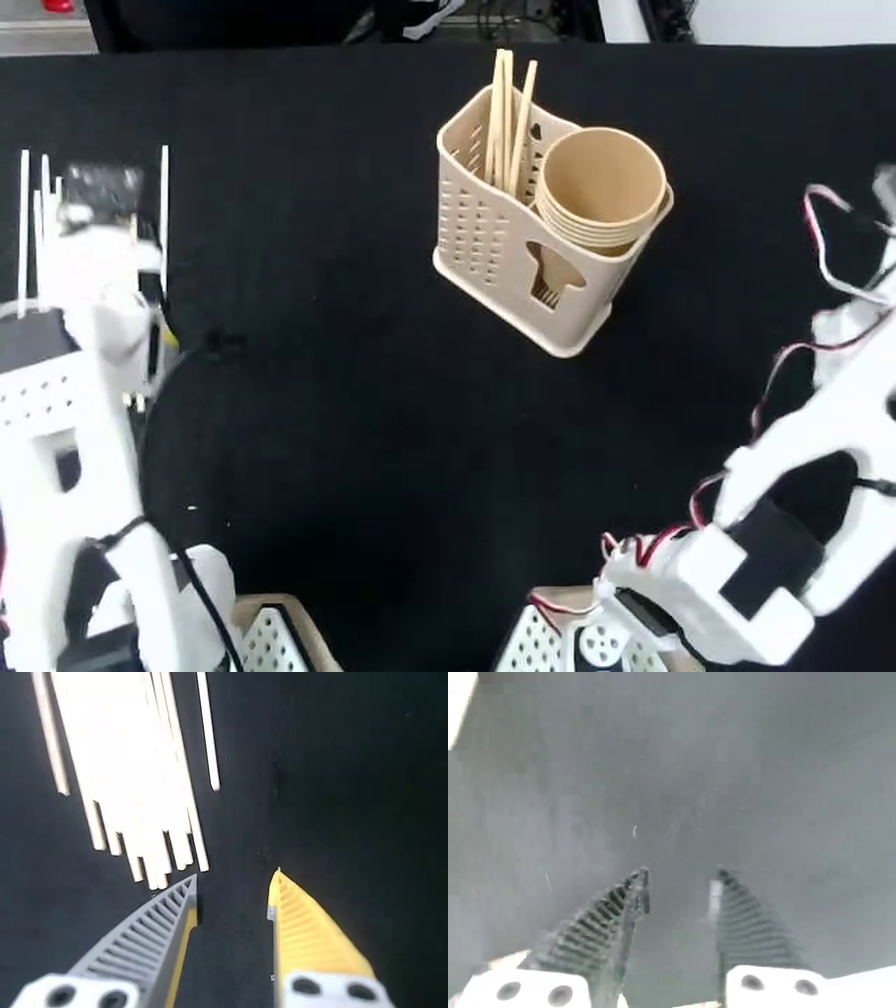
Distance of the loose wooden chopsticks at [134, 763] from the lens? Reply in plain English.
I'd estimate 0.23 m.
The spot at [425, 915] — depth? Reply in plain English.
It's roughly 0.20 m from the lens.
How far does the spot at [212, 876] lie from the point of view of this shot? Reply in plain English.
Looks like 0.22 m.
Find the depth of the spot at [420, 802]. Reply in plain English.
Its depth is about 0.20 m.
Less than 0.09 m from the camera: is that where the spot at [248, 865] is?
Nope.
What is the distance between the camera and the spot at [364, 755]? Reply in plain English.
Roughly 0.20 m from the viewpoint.
